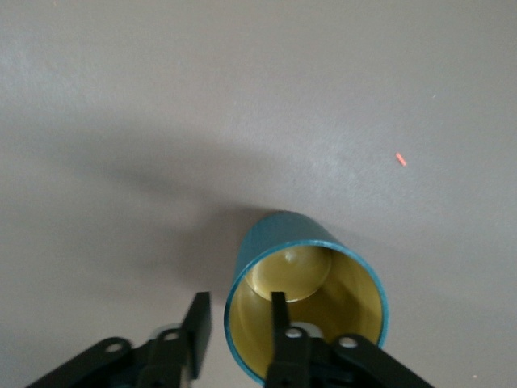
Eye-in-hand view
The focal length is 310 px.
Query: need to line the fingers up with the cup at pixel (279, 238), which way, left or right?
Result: Looks like right.
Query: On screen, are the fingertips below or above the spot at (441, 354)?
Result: In the image, the fingertips are above the spot at (441, 354).
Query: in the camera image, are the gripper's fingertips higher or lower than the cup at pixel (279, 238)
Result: The gripper's fingertips are lower in the camera image.
